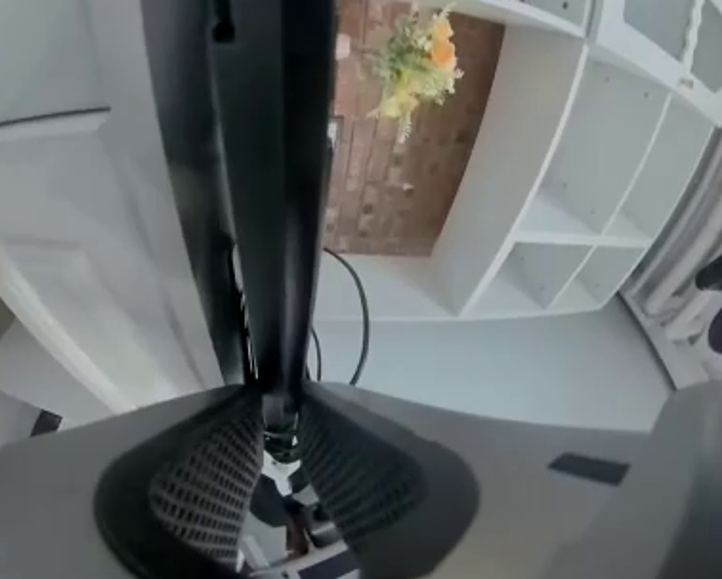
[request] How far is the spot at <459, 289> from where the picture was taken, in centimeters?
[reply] 79 cm
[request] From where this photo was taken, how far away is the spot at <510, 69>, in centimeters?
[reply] 49 cm
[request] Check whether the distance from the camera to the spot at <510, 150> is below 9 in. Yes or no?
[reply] no
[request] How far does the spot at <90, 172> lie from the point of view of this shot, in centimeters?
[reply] 7 cm
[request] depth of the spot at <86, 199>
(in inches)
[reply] 3 in
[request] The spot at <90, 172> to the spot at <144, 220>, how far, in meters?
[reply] 0.03 m
